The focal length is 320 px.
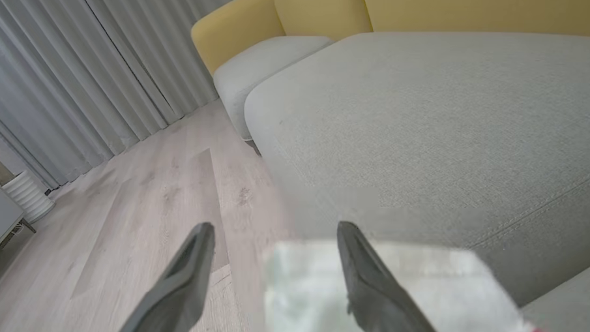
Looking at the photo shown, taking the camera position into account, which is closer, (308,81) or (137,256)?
(308,81)

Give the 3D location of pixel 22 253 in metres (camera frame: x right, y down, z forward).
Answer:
(-1.777, 0.558, 1.874)

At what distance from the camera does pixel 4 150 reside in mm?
2639

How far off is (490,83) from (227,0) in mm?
2972

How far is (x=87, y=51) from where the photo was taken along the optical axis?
9.112 ft

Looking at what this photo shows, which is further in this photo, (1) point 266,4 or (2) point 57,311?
(1) point 266,4

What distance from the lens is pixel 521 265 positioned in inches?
12.95

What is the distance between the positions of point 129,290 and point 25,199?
190.5cm

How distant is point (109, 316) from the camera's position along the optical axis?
99.3cm

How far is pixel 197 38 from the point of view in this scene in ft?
7.693

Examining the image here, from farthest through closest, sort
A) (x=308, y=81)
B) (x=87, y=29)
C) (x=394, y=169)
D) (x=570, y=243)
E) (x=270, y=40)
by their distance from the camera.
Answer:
(x=87, y=29)
(x=270, y=40)
(x=308, y=81)
(x=394, y=169)
(x=570, y=243)

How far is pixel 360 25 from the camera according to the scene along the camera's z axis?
138.7cm

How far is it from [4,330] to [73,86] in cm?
228.7

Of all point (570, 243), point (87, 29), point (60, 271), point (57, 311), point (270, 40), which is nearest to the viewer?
point (570, 243)

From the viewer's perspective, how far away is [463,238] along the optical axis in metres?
0.341

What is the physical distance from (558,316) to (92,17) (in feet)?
11.226

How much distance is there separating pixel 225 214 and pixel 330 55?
69.1cm

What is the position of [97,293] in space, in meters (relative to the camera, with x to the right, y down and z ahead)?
(-0.773, 0.494, 1.140)

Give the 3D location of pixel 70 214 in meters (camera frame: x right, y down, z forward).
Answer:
(-1.586, 0.337, 2.108)

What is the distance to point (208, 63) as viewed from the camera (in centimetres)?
241.7

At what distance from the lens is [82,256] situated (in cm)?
147.0

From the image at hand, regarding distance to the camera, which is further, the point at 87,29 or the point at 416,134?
the point at 87,29

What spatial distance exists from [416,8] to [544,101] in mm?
717
